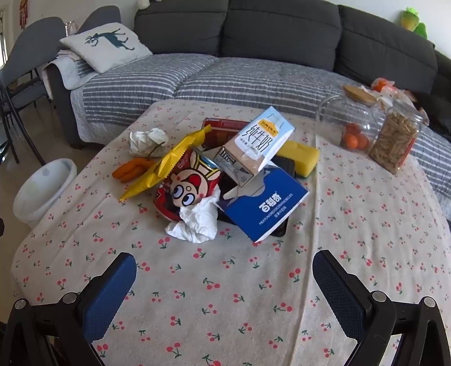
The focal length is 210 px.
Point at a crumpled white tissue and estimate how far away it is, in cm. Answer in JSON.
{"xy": [197, 222], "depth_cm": 21.4}
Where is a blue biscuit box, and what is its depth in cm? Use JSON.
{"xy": [268, 208], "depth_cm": 20.8}
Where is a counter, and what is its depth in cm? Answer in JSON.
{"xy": [366, 225], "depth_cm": 25.0}
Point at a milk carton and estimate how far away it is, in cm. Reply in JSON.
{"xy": [262, 141], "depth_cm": 23.0}
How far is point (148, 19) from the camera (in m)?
0.82
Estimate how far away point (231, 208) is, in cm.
21.0
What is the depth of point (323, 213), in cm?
26.5
